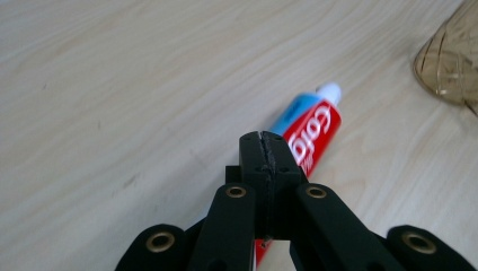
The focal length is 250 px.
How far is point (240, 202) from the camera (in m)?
0.07
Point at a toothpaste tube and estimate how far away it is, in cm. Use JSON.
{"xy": [308, 123], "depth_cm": 15.7}
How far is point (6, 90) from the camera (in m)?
0.19
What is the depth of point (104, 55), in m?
0.21
